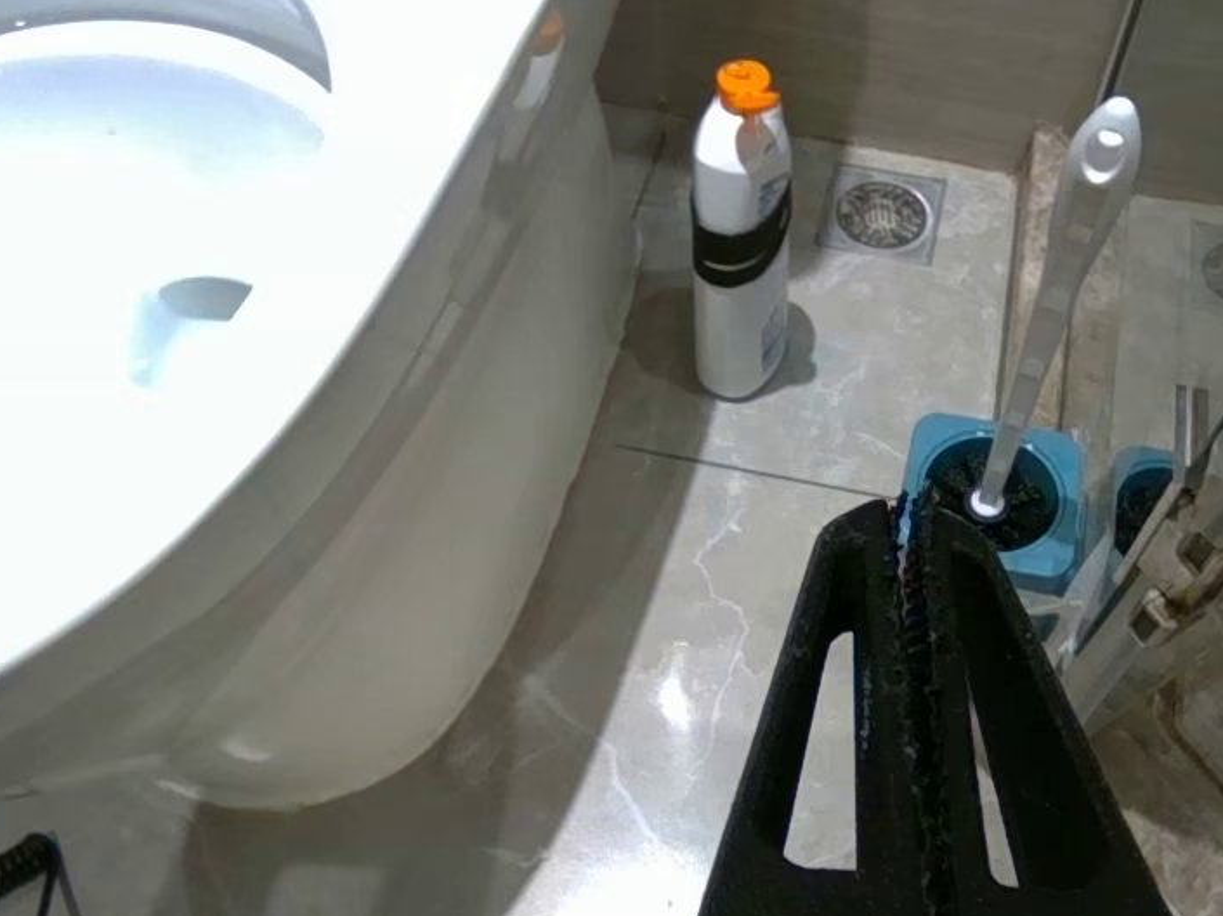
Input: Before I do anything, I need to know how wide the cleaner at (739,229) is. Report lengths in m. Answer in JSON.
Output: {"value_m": 0.062}
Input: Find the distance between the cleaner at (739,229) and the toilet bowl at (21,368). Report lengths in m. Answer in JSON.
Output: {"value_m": 0.397}
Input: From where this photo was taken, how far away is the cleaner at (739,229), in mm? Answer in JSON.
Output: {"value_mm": 699}
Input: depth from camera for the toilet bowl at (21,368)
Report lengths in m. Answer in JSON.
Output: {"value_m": 0.559}
